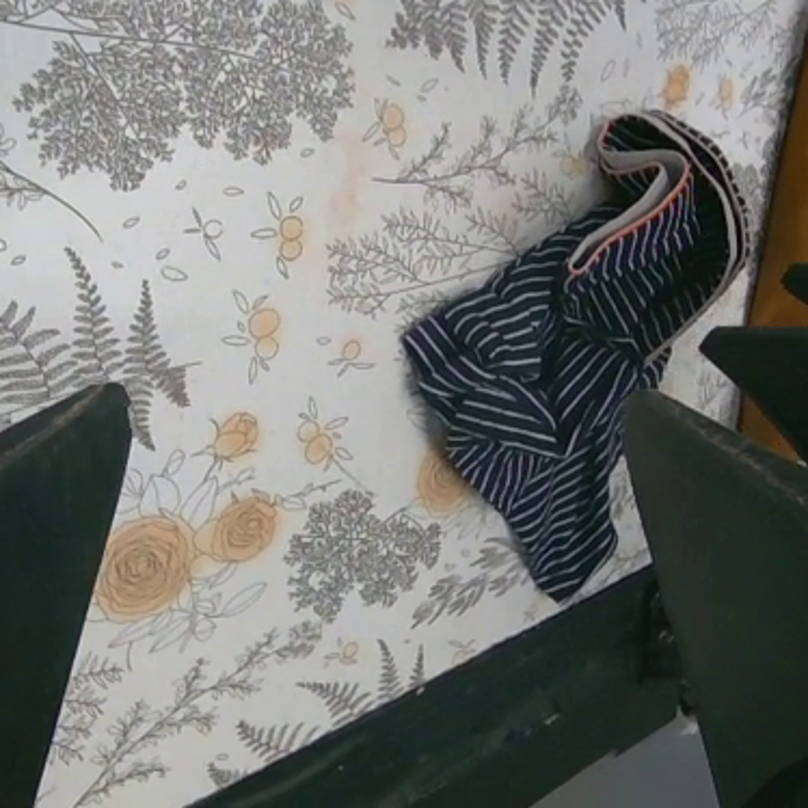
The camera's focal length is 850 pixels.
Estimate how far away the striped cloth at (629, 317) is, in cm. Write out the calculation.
Physical span ≈ 17.8 cm
Edge pixels: (470, 482), (742, 201)
Span in pixels = sqrt((742 - 470)^2 + (482 - 201)^2) = 391 px
Depth = focal length * physical span / span in pixels = 850 * 17.8 / 391 = 38.7 cm
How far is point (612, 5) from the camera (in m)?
0.394
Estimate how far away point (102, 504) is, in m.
0.138
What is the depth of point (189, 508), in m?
0.314
